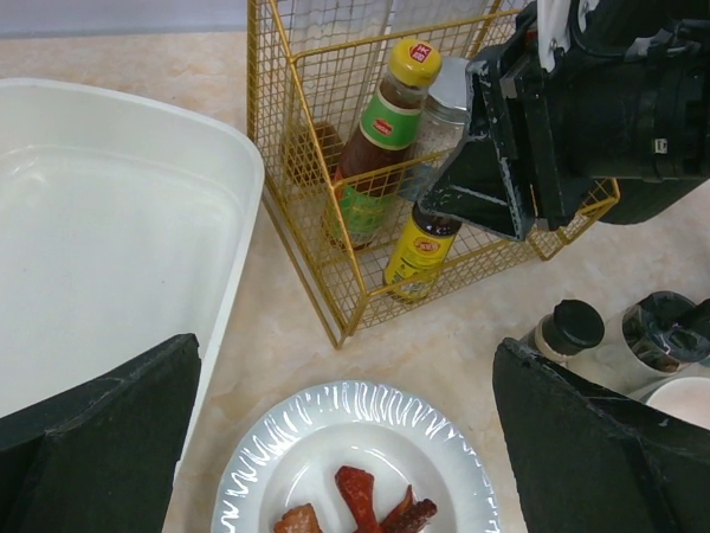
- Is the white tub located at <42, 243> closer to the left or right edge of the photo?
- Left
- Of the two sideways gaps around the white tub located at <42, 243>, is the gap to the left border the larger one?
- No
